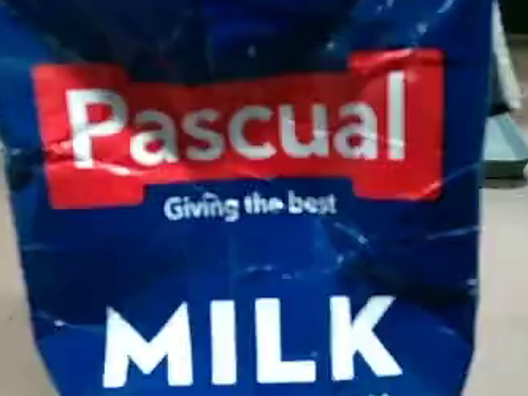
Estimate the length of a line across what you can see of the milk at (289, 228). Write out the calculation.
True size ≈ 5.7 cm
Edges: (15, 228), (479, 228)
Size in the image = 479 - 15 = 464 px
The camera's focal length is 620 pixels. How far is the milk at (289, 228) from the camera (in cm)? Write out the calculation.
Depth = focal length · true size / size in the image = 620 · 5.7 / 464 = 7.6 cm
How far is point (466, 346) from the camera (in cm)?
8.3
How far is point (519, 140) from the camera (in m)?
0.645
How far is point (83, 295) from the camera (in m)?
0.077
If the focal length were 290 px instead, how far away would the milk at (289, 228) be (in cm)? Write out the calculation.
Depth = focal length · true size / size in the image = 290 · 5.7 / 464 = 3.6 cm
